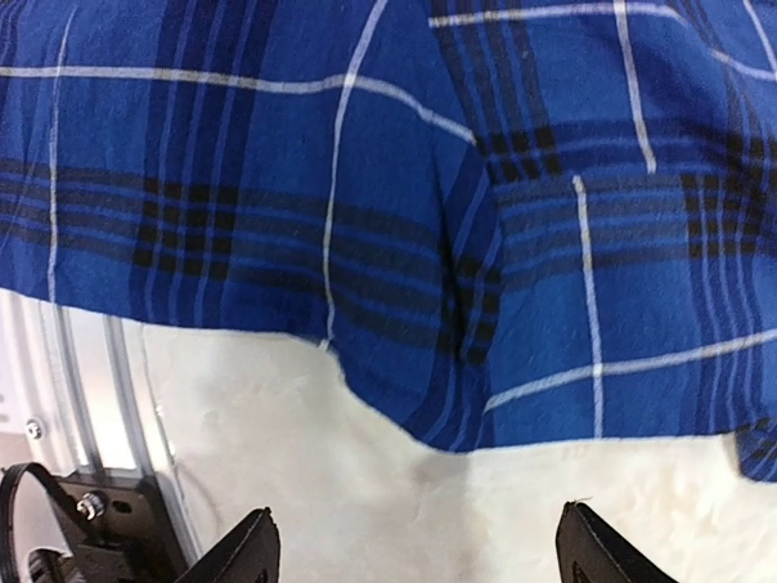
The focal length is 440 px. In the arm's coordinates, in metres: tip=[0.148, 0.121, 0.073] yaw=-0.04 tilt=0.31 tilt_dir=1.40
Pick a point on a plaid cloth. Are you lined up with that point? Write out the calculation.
Plaid cloth: pixel (538, 215)
Where the gripper would land: (410, 427)
Gap right in the picture ≈ 0.043 m
Gap up in the picture ≈ 0.076 m
Picture right, in the arm's axes = (cos(yaw), sin(yaw)) = (cos(-0.04), sin(-0.04)) = (0.999, -0.040)
Picture up, in the arm's axes = (-sin(yaw), cos(yaw)) = (0.040, 0.999)
Move = gap right * picture right + gap up * picture up = 0.043 * (0.999, -0.040) + 0.076 * (0.040, 0.999) = (0.046, 0.074) m
Goal = tip + move = (0.148, 0.121) + (0.046, 0.074) = (0.194, 0.195) m
Distance to move = sqrt(0.046^2 + 0.074^2) = 0.087 m
Lined up (within 0.02 m)? 0.087 >= 0.02, so no
